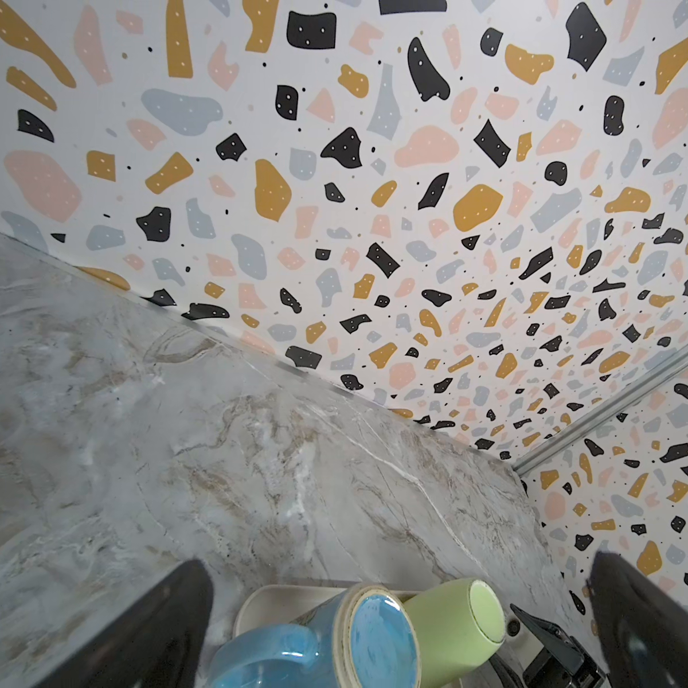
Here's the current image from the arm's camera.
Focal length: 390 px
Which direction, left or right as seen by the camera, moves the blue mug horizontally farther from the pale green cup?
Left
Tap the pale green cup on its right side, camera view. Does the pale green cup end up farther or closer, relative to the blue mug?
Closer
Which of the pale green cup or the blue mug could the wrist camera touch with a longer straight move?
The pale green cup
